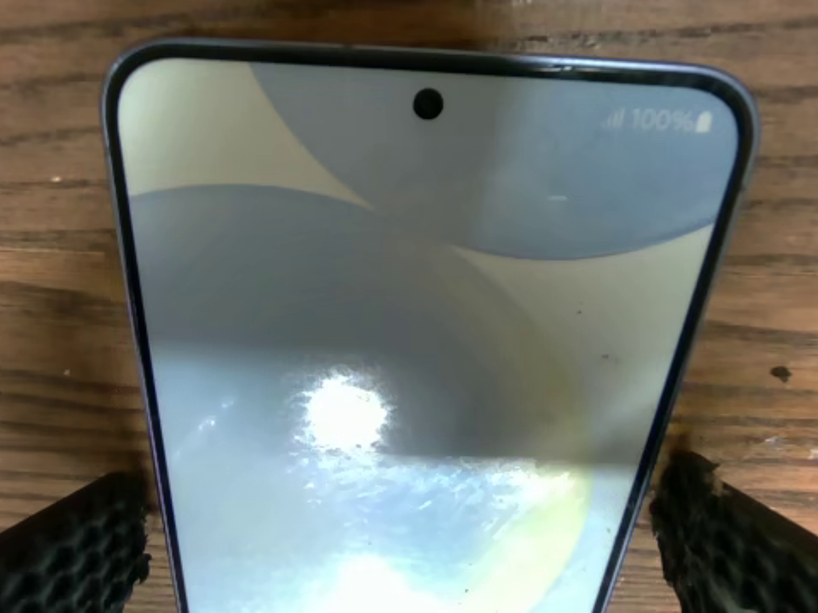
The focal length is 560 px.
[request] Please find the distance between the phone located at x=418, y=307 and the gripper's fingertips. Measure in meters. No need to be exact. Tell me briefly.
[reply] Measured from the fingertips, the phone located at x=418, y=307 is 0.04 m away.
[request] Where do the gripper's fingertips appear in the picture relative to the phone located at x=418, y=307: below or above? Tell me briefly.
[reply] The gripper's fingertips appear below the phone located at x=418, y=307 in the picture.
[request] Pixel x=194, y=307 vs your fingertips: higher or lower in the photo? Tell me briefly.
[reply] Pixel x=194, y=307 is higher in the photo.
